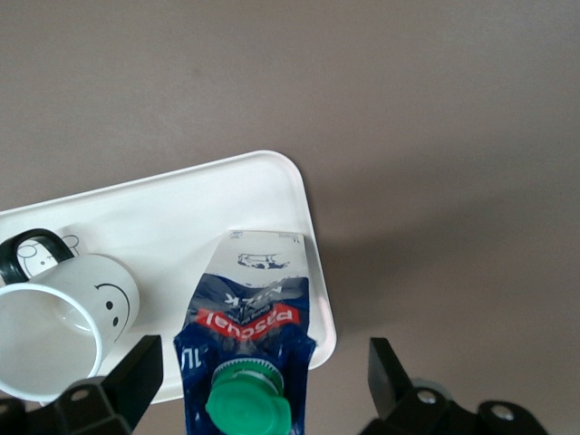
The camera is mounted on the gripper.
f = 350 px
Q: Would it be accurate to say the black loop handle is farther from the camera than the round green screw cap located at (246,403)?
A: yes
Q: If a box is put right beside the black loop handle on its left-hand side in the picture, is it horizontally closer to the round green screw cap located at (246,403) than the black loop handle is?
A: no
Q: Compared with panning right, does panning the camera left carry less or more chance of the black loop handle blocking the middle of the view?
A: more
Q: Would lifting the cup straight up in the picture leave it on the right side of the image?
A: no
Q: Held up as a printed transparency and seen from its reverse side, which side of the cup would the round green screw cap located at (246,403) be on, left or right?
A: left
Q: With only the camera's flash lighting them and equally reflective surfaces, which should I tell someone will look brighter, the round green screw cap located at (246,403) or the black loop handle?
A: the round green screw cap
